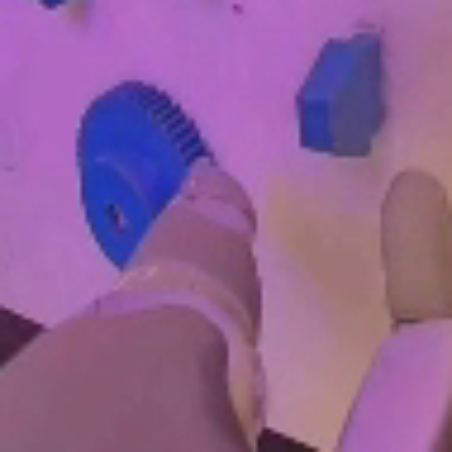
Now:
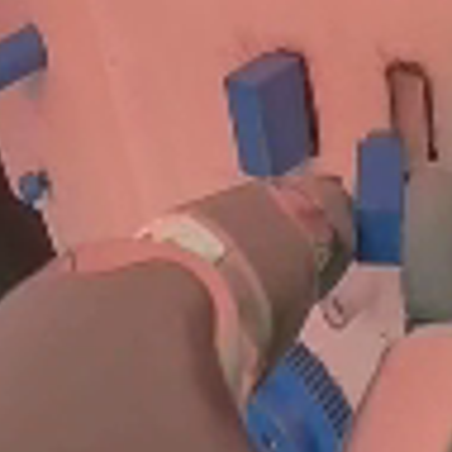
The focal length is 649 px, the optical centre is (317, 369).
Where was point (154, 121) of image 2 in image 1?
out of view
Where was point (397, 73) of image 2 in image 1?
out of view
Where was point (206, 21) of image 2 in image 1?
out of view
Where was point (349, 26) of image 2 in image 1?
out of view
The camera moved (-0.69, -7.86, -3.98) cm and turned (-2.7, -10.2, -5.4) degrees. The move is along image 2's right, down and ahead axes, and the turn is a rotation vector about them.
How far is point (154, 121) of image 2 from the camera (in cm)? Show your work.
In image 1: out of view, so can't triangulate
Depth: about 23.6 cm
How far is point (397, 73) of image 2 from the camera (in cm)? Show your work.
In image 1: out of view, so can't triangulate
Depth: about 13.7 cm
